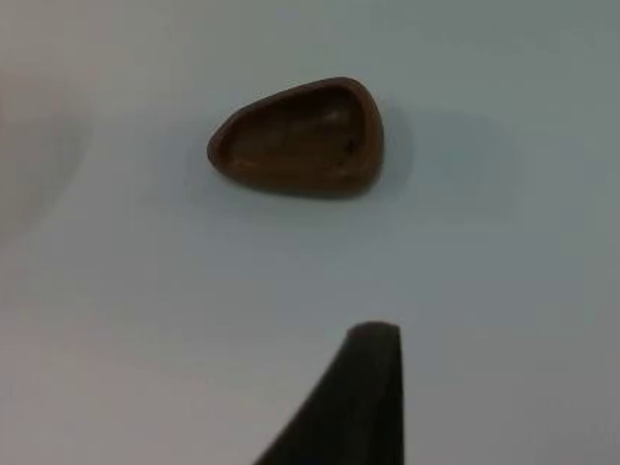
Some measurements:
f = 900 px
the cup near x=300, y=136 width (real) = 61 mm
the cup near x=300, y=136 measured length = 93 mm
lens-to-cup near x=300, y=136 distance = 504 mm
